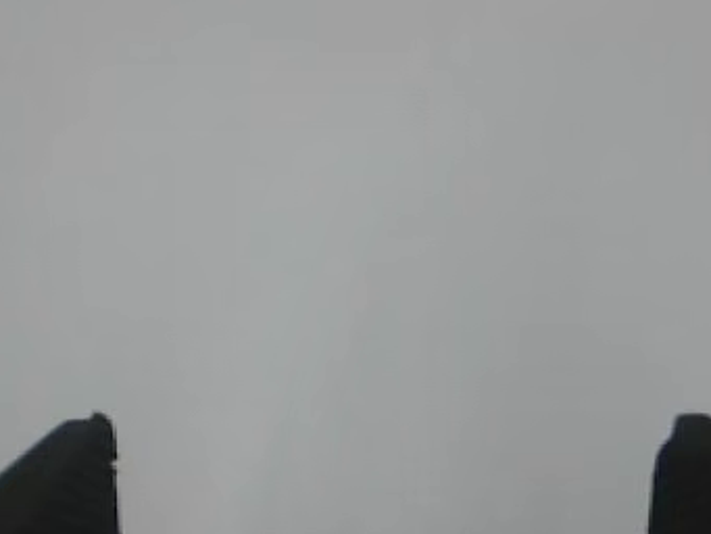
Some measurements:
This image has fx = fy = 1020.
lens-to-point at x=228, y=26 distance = 49 cm.
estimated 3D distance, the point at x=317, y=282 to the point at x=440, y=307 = 5 cm.
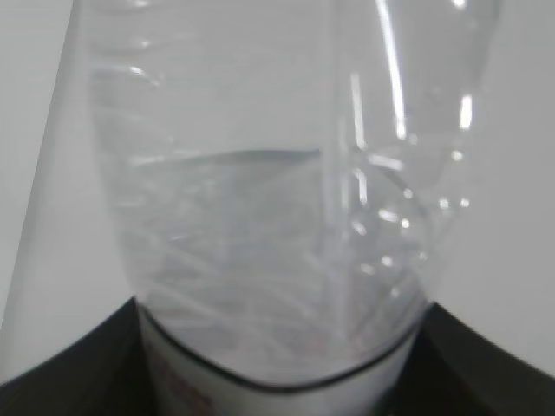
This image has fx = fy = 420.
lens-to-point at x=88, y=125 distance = 47 cm.
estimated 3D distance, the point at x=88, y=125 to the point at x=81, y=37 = 11 cm.
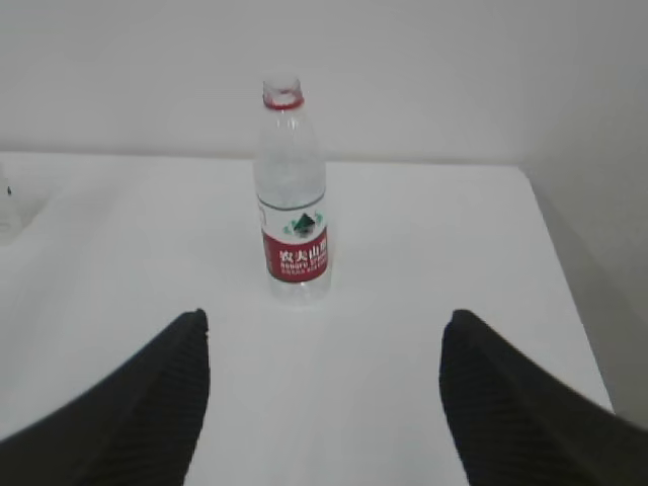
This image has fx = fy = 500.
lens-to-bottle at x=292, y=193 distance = 42 cm.
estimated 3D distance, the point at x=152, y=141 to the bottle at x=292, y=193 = 41 cm.
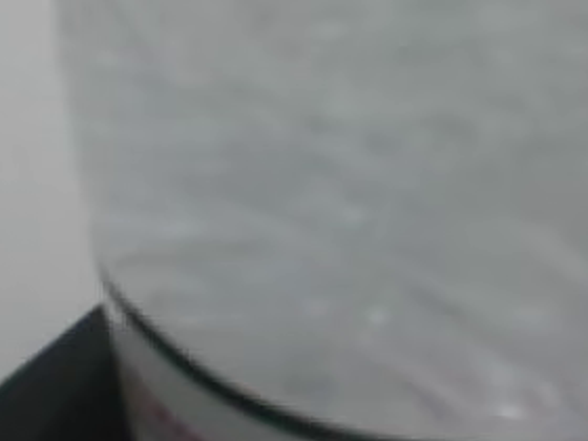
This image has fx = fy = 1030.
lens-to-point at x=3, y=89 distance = 33 cm.
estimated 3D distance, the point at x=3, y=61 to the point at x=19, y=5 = 4 cm.
